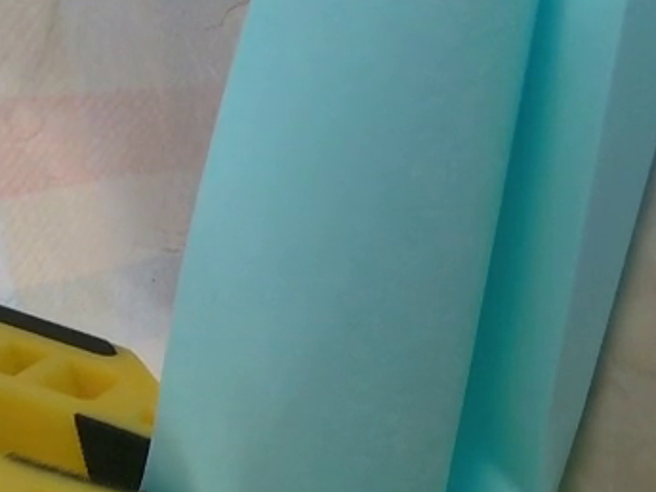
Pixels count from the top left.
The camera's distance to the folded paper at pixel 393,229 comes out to 3 in.
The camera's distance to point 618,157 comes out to 3 in.
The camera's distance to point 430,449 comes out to 3 in.
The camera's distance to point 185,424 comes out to 4 in.
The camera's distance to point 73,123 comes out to 8 in.
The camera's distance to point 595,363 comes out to 3 in.
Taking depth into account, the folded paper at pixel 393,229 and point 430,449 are 1 in apart.
